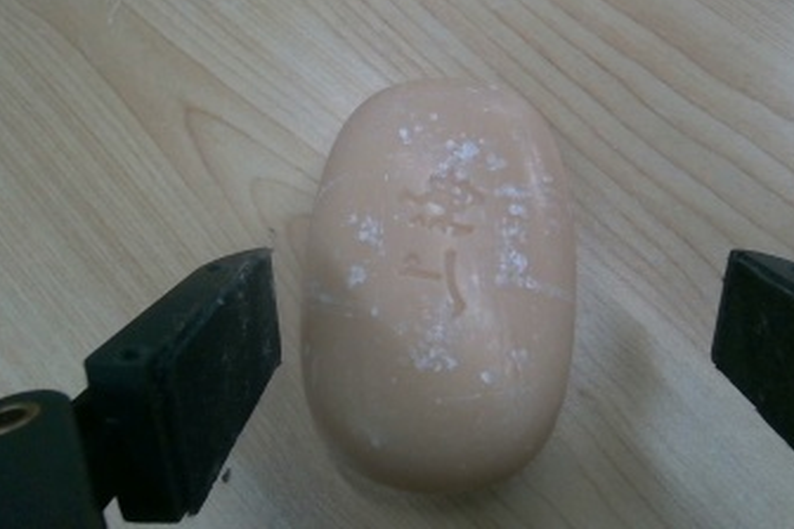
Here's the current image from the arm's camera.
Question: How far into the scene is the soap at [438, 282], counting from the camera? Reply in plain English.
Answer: The soap at [438, 282] lies at roughly 0.098 metres from the camera.

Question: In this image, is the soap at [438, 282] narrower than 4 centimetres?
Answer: no

